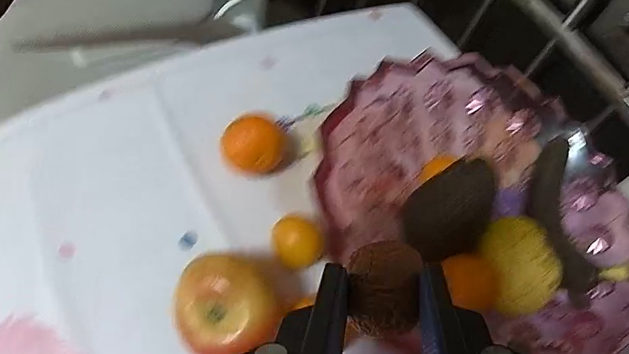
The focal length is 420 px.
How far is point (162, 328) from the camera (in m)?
0.220
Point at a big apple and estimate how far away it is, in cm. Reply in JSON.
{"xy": [223, 306], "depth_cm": 19.3}
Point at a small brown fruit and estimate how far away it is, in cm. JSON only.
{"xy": [383, 286], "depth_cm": 12.3}
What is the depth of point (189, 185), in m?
0.276
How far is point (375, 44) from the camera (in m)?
0.422
